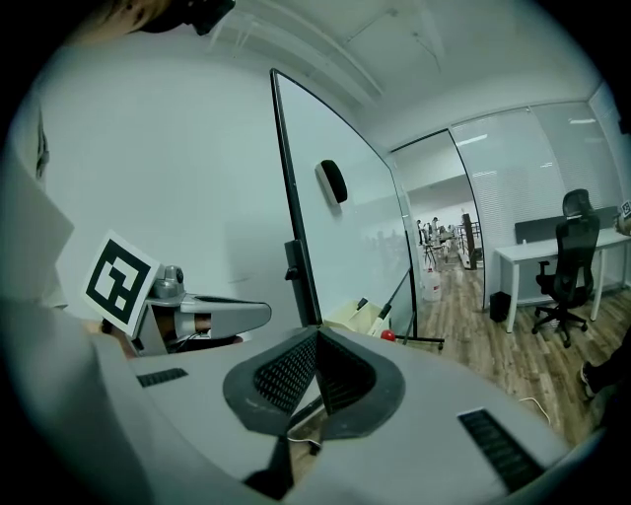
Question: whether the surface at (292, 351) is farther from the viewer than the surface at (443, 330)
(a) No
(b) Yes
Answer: a

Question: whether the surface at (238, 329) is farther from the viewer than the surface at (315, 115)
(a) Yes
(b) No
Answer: b

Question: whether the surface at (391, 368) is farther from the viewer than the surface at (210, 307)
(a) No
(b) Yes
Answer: a

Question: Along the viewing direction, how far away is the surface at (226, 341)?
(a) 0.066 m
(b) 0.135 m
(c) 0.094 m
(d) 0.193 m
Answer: b

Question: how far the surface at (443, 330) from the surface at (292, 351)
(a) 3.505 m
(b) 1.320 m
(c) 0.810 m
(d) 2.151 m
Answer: d

